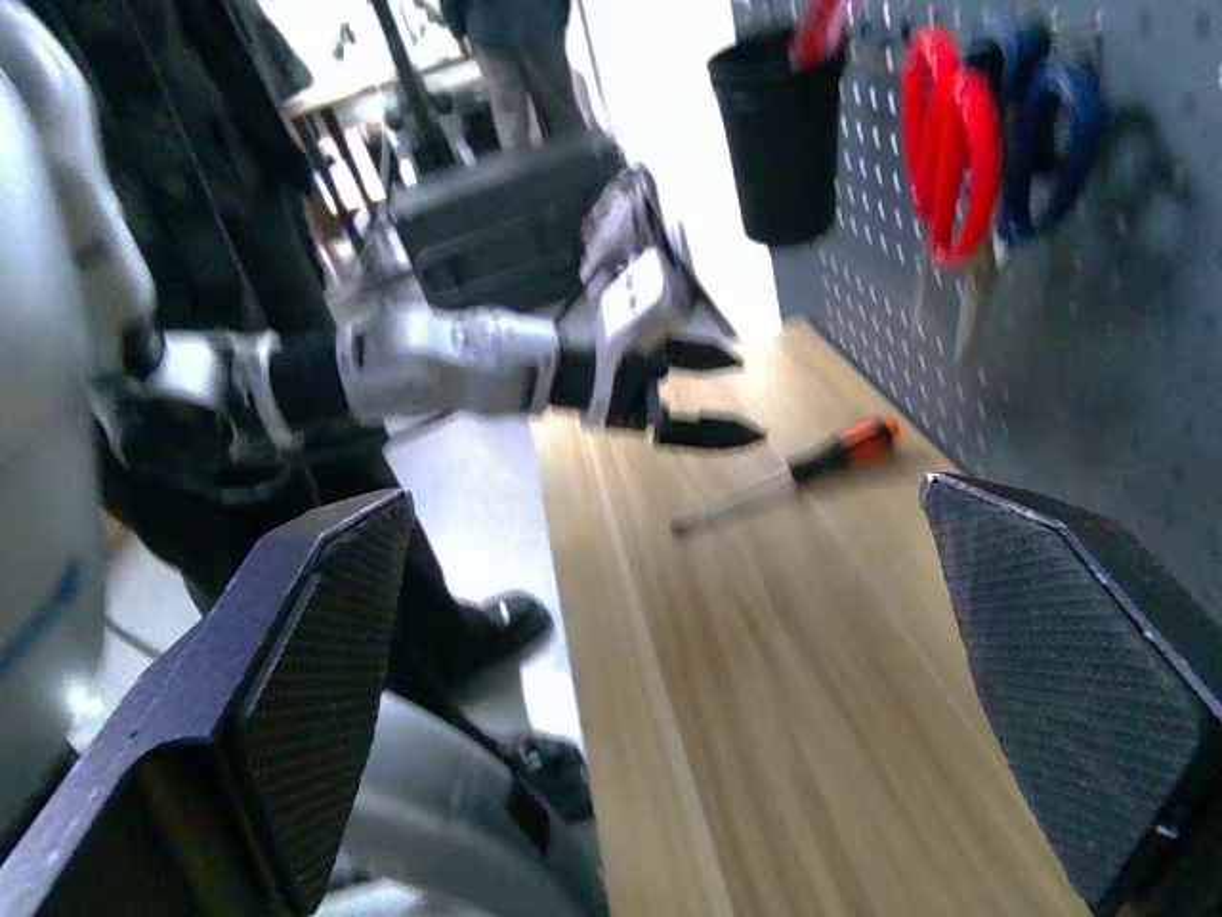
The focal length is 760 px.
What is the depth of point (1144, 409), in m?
0.342
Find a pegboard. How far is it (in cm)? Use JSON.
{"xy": [1083, 400], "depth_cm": 38.1}
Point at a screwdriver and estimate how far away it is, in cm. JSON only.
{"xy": [867, 440], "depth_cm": 54.0}
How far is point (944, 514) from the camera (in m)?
0.100
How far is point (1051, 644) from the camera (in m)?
0.076
